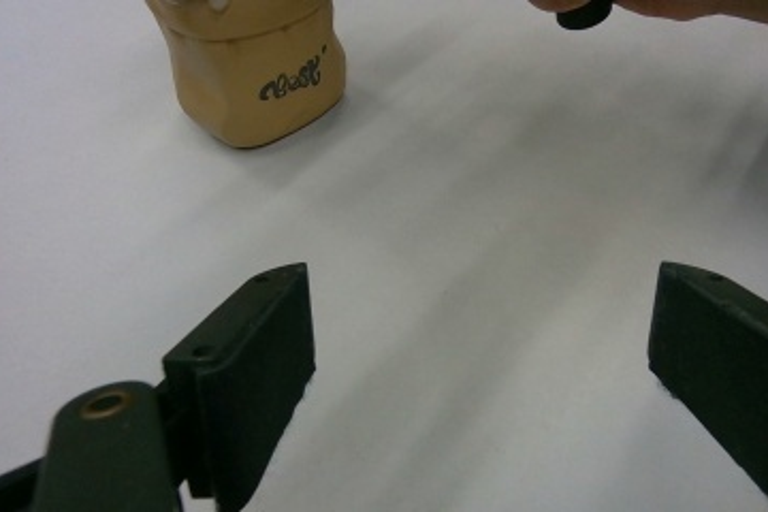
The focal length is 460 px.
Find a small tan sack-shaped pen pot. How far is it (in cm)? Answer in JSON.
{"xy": [254, 48], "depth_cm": 19.3}
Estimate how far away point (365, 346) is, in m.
0.19
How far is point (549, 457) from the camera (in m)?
0.17
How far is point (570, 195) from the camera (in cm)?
23.3
